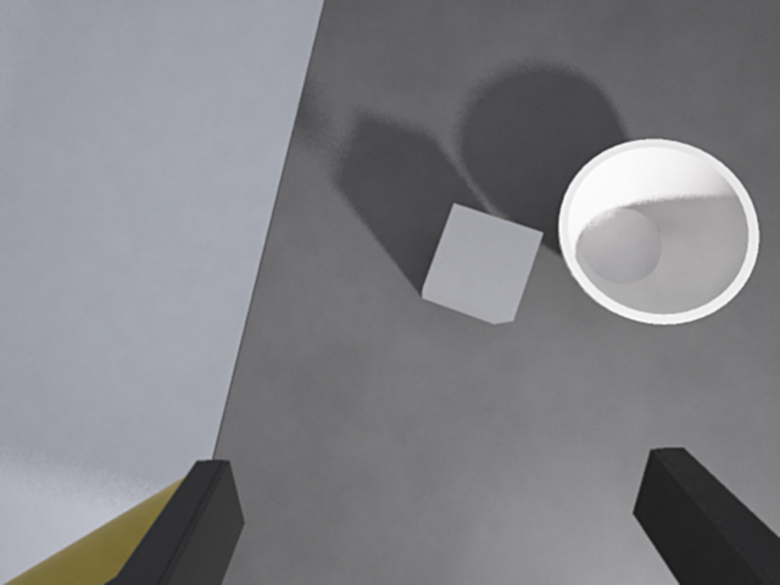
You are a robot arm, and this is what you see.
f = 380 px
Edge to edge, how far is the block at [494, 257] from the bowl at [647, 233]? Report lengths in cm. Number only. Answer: 0.8
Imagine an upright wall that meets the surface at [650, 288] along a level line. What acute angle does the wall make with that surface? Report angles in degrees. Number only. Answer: 38
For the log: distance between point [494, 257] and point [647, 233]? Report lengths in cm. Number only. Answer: 9.2
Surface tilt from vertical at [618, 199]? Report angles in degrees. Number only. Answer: 40
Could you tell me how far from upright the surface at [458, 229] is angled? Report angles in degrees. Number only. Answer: 90
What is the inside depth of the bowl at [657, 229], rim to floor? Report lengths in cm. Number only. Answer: 2.9
